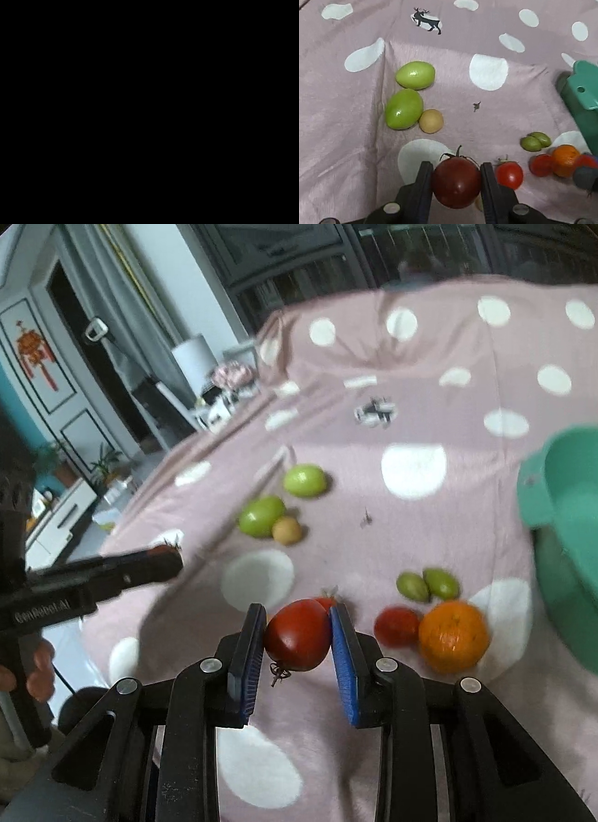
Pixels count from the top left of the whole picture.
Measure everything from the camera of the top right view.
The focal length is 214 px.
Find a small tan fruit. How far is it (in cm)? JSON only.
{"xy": [430, 120], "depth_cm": 22.8}
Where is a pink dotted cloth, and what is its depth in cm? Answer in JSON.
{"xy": [318, 104], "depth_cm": 20.9}
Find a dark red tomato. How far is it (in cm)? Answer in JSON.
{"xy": [456, 182], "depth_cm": 10.4}
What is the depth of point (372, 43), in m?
0.300
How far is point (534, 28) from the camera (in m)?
0.565
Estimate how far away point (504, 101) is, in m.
0.317
